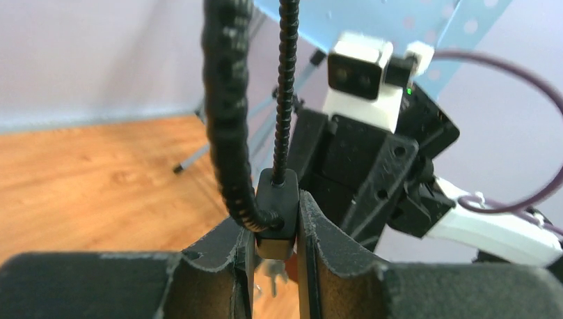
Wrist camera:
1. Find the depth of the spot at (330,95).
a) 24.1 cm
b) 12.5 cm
a
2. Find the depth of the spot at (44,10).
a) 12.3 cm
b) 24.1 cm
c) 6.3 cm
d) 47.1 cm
d
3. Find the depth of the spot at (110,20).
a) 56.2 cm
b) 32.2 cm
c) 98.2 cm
a
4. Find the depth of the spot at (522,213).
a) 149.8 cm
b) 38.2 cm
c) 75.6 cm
b
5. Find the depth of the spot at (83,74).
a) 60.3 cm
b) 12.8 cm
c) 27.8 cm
a
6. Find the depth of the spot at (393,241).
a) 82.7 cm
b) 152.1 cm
a
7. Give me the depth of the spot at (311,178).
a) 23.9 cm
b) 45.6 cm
a
